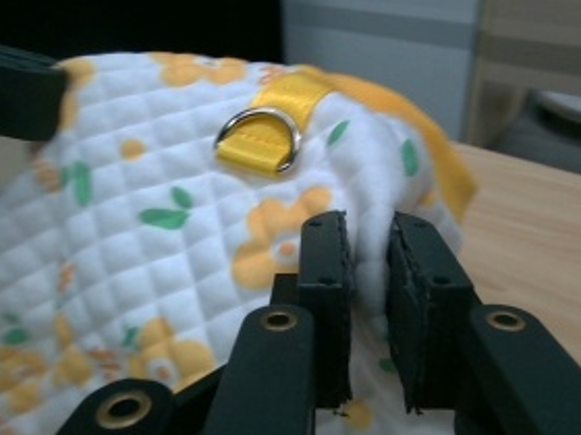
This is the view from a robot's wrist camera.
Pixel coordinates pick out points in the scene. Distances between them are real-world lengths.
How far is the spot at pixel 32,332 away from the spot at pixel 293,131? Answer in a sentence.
The actual distance between the spot at pixel 32,332 and the spot at pixel 293,131 is close to 10.8 centimeters.
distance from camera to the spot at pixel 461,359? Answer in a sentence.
Measured from the camera, the spot at pixel 461,359 is 7.3 centimeters away.
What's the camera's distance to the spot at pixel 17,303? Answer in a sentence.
The spot at pixel 17,303 is at a depth of 14.9 centimeters.
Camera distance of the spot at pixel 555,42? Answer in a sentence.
The estimated depth of the spot at pixel 555,42 from the camera is 112.8 centimeters.
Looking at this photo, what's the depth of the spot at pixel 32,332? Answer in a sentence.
In this image, the depth of the spot at pixel 32,332 is roughly 15.2 centimeters.
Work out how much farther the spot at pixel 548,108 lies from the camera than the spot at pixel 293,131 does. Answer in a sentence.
The spot at pixel 548,108 sits deeper in the scene than the spot at pixel 293,131, by 148.6 centimeters.
